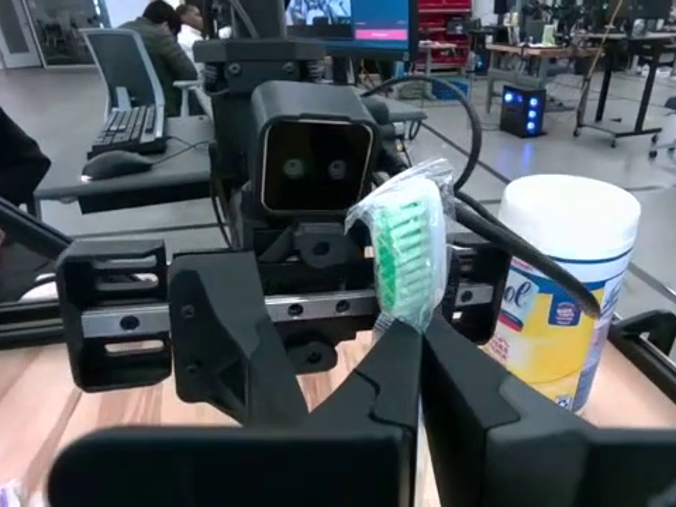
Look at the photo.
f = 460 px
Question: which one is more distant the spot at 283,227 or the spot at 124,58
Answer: the spot at 124,58

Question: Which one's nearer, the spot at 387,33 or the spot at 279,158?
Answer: the spot at 279,158

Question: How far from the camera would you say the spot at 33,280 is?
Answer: roughly 67.5 centimetres

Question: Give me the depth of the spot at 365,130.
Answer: roughly 18.2 centimetres

